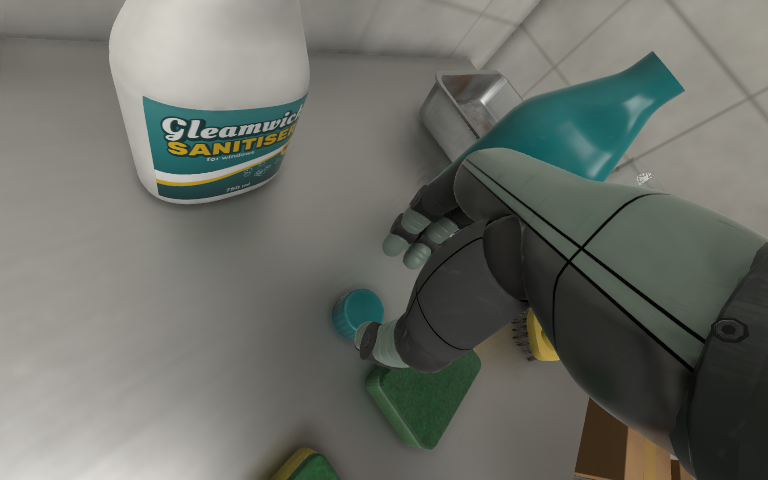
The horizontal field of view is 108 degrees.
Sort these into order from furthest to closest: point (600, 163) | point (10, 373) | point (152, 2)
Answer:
point (600, 163) → point (10, 373) → point (152, 2)

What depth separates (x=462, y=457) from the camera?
24.6cm

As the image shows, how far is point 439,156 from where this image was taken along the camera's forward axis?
43.7cm

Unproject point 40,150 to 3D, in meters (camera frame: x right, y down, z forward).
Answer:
(-0.226, -0.059, 0.184)

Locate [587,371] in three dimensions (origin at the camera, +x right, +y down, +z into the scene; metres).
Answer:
(0.046, 0.030, 0.063)

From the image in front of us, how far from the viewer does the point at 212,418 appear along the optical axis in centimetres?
17.2

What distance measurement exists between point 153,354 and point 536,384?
0.376 meters

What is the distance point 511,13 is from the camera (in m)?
0.639

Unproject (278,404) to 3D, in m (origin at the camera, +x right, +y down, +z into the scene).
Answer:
(-0.073, 0.114, 0.193)

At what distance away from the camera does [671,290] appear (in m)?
0.051

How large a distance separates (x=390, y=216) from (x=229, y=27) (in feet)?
0.738

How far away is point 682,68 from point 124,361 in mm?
970

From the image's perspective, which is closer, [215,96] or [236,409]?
[215,96]

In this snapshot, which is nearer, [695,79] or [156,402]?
[156,402]

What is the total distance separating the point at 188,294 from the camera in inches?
7.58

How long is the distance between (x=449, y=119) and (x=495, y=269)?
0.384 m

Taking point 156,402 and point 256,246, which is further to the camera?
point 256,246

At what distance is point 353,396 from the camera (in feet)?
0.723

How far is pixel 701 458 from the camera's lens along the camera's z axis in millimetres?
46

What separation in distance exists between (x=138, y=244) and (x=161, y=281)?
0.030m

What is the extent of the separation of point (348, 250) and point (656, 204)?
23.5 centimetres

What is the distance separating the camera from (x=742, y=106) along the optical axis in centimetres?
54.8

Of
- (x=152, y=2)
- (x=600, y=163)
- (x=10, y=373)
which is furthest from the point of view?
(x=600, y=163)
